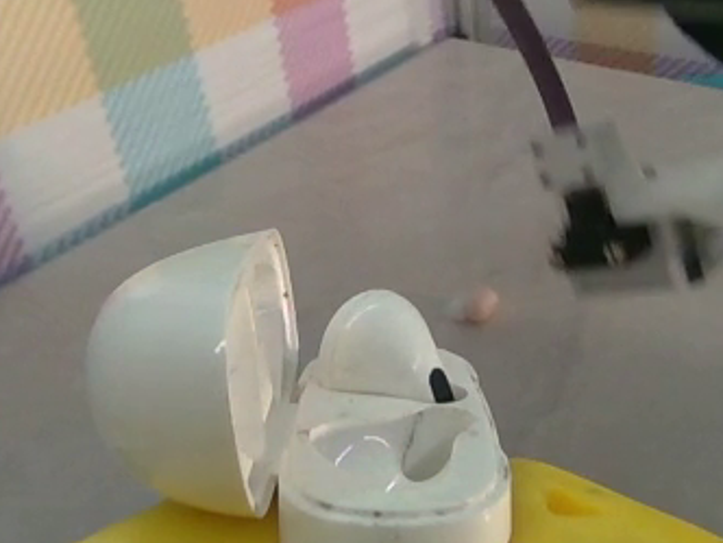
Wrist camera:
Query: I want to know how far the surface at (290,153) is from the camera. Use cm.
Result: 66.8 centimeters from the camera.
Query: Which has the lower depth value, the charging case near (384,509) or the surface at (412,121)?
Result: The nearer one is the charging case near (384,509).
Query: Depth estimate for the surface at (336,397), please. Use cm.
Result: 8.9 centimeters from the camera.
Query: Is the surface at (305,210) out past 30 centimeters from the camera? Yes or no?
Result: yes
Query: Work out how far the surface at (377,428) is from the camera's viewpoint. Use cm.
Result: It's about 8.2 centimeters away.
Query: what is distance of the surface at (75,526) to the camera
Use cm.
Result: Estimated at 39.1 centimeters.
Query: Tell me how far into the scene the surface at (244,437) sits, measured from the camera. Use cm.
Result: About 7.0 centimeters.
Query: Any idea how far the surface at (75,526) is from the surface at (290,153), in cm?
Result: The distance is about 35.2 centimeters.
